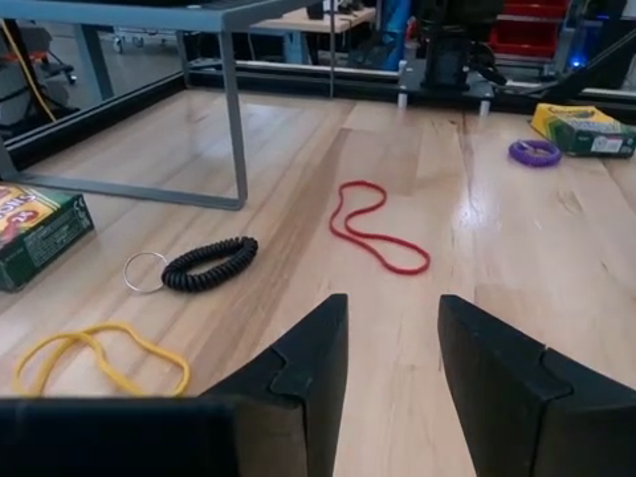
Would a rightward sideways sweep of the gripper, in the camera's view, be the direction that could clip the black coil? No
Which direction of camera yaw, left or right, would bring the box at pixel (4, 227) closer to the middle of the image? Left
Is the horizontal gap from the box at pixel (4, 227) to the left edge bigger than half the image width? No
